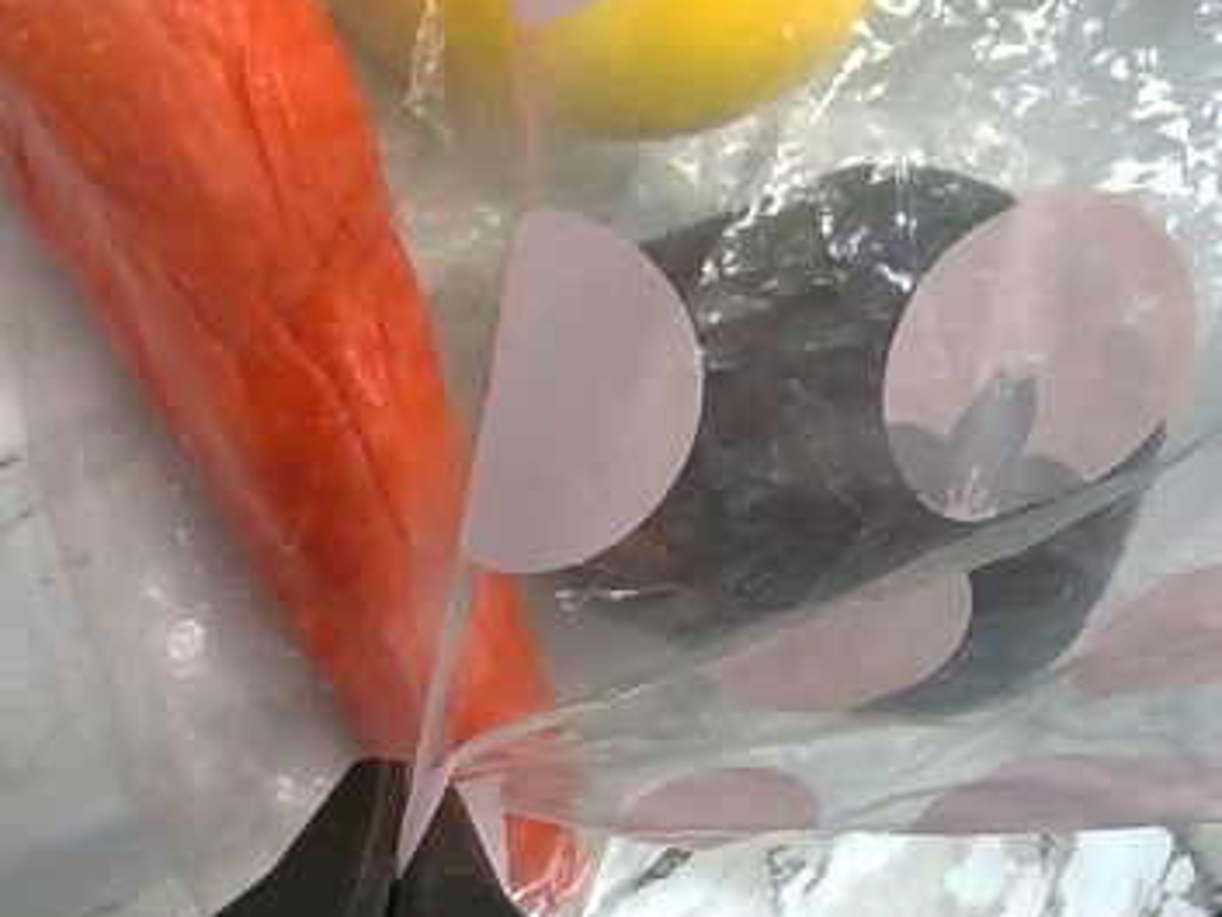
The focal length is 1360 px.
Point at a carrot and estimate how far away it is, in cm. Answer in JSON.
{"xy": [140, 53], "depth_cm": 12.6}
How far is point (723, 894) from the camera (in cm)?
23.3
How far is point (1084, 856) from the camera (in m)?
0.315
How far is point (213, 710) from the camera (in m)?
0.170
